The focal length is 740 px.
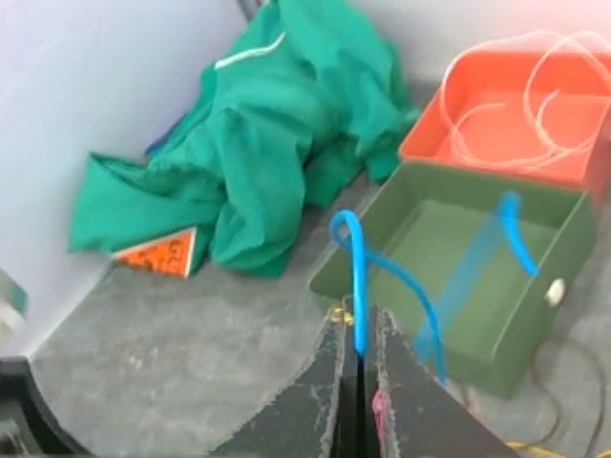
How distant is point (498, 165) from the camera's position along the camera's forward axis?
2.502ft

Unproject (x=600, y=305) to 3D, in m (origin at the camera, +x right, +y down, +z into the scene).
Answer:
(0.250, 0.065, 0.608)

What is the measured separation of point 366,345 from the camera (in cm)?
11.9

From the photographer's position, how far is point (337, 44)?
790 mm

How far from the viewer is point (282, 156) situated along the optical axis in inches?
29.17

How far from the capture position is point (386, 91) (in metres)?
0.78

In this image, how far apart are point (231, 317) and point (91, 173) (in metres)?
0.26

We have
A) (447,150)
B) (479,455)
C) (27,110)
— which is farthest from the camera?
(27,110)

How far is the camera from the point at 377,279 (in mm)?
721

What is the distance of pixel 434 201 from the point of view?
29.91 inches

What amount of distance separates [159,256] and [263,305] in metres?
0.15

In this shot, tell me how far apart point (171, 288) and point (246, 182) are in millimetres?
176

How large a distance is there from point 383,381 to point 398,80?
0.74 meters

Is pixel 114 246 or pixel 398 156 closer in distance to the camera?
pixel 398 156

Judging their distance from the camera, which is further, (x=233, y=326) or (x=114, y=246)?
(x=114, y=246)

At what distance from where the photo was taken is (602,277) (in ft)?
2.05

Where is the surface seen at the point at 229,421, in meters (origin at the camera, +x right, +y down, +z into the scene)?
(-0.067, 0.173, 0.675)

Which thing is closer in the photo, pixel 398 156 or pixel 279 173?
pixel 279 173

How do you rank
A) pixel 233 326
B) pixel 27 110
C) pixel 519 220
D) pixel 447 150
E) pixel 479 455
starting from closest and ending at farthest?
pixel 479 455
pixel 519 220
pixel 233 326
pixel 447 150
pixel 27 110

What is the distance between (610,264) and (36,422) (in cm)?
48.2

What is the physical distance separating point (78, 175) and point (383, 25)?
0.42 m

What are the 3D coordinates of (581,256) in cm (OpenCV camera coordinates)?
(24.3, 2.4, 63.3)

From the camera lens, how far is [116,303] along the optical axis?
0.85 metres
